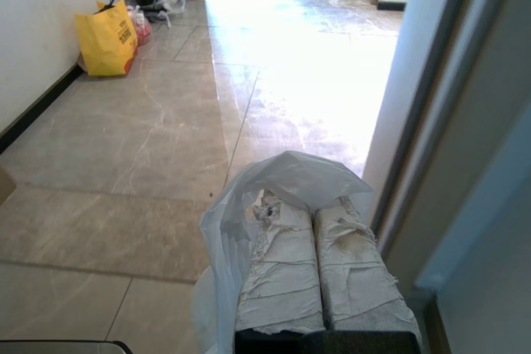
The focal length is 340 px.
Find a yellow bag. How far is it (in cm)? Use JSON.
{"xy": [106, 30], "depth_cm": 133.3}
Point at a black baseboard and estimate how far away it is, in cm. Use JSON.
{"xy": [31, 114], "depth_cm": 124.5}
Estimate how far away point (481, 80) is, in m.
0.38
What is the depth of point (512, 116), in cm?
40.8
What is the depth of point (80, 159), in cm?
110.9
